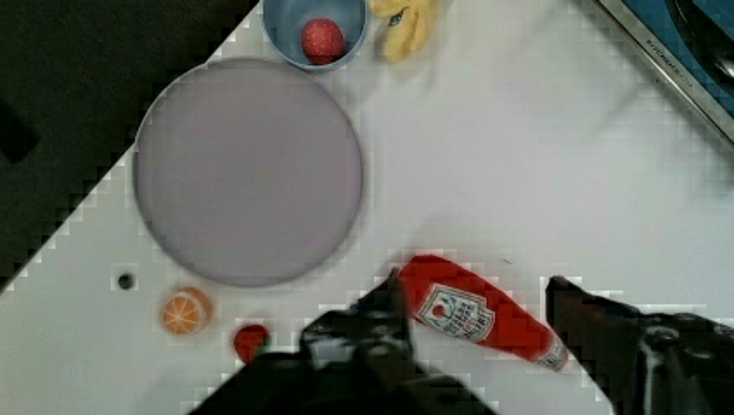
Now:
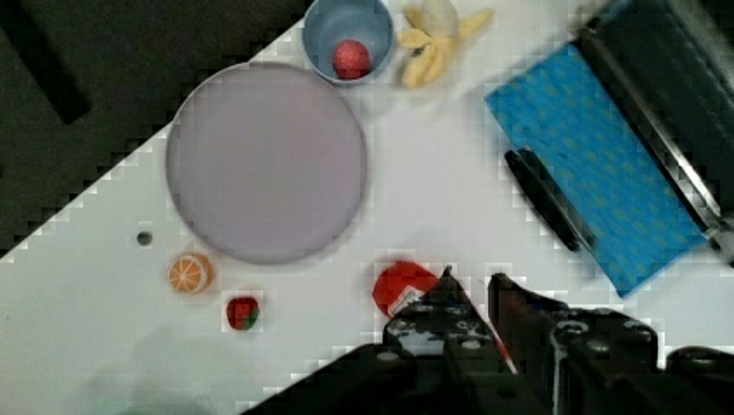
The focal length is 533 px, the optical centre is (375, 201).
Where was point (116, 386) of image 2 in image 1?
out of view
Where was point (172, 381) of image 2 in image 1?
out of view
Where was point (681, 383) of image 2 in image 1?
on the gripper
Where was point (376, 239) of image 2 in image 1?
[385, 237]
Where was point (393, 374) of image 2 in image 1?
on the gripper
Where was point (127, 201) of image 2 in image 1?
[104, 241]
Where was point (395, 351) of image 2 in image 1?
on the gripper
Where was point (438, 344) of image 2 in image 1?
on the gripper
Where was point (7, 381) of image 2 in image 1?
out of view
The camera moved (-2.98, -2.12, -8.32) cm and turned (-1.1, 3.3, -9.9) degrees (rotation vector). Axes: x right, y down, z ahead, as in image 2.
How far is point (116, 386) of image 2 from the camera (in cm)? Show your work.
Match in image 1: out of view, so can't triangulate
Depth by eye ≈ 65.4 cm
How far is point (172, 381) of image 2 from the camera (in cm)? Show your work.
Match in image 1: out of view, so can't triangulate
Depth by eye ≈ 65.8 cm
